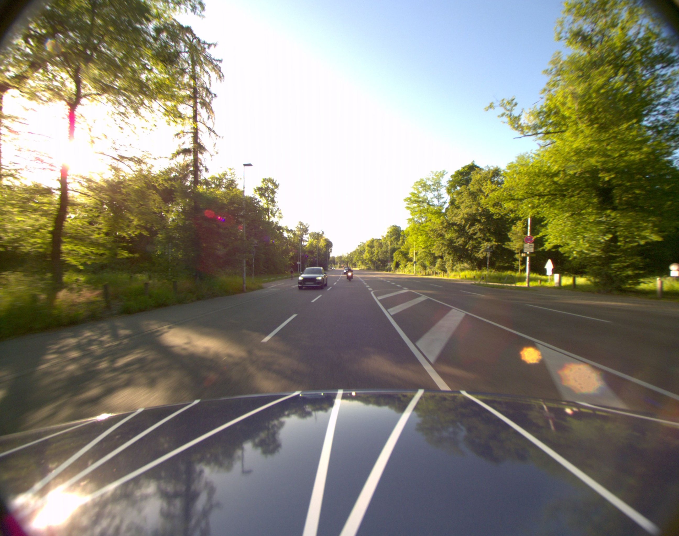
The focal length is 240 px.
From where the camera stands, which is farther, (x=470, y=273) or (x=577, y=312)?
(x=470, y=273)

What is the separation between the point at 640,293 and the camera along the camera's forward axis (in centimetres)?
1240

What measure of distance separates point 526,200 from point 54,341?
828 inches

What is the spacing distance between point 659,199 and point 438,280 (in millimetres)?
15791

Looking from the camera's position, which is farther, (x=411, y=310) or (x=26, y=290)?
(x=411, y=310)

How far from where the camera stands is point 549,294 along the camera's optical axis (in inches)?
538

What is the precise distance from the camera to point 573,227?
14.2m

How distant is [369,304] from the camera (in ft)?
35.3

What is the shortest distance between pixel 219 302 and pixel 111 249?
4.67 meters

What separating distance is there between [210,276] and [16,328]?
35.3 ft

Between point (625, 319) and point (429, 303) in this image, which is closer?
point (625, 319)

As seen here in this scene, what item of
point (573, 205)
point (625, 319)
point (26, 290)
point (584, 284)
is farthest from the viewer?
point (584, 284)

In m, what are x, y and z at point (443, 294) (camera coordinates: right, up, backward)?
(6.06, -1.39, -14.07)

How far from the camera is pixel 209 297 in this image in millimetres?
12616

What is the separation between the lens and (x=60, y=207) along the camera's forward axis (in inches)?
350

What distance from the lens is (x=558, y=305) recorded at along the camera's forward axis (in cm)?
977

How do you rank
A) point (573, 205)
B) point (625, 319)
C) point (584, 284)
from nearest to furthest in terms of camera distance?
1. point (625, 319)
2. point (573, 205)
3. point (584, 284)

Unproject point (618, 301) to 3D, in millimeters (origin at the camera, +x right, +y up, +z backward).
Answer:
(12371, -1397, -10644)

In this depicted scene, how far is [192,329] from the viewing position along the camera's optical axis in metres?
6.67

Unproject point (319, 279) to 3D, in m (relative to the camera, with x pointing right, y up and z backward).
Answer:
(-1.57, -0.67, -17.61)

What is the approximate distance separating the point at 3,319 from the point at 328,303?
9.11 metres

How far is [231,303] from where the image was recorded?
37.8 feet

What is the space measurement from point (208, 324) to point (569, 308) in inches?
503
